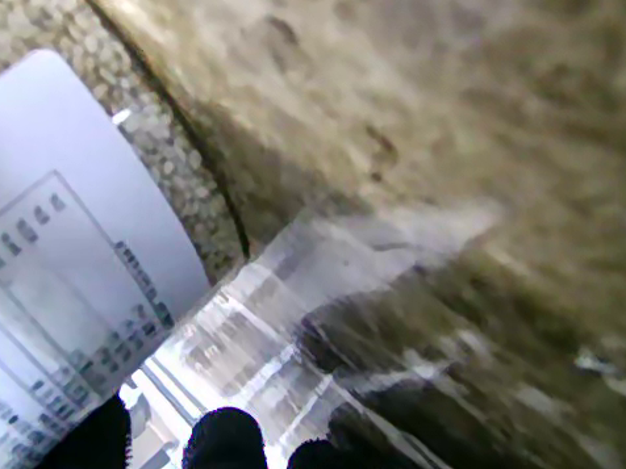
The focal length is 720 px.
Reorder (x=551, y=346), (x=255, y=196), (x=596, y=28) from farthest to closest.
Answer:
(x=255, y=196)
(x=551, y=346)
(x=596, y=28)

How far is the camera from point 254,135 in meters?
0.078

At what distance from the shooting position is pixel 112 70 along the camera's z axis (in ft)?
0.266

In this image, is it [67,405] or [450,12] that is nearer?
[450,12]

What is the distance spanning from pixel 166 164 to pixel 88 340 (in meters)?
0.023

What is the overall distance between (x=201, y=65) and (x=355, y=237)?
24mm

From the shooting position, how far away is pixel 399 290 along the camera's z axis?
0.262 feet

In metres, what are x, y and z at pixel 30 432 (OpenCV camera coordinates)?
(-0.034, 0.024, 0.084)

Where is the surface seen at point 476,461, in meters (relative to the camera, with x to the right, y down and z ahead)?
(0.021, 0.030, 0.101)

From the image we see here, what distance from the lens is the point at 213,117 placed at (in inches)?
3.21

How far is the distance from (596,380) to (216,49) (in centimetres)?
4.5

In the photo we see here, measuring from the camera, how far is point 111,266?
0.274 feet

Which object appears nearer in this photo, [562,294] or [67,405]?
[562,294]

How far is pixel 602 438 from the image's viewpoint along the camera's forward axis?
7.1 cm

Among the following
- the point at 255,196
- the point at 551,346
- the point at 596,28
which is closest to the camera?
the point at 596,28

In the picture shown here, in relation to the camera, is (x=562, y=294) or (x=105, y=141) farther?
(x=105, y=141)

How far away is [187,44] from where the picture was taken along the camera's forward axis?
2.86 inches

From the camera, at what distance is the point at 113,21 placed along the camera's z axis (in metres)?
0.082

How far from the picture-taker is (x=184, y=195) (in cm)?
8.8

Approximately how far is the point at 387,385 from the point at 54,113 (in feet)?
0.194

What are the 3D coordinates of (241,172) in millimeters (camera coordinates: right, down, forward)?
(-9, -8, 87)

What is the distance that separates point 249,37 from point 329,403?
88 millimetres
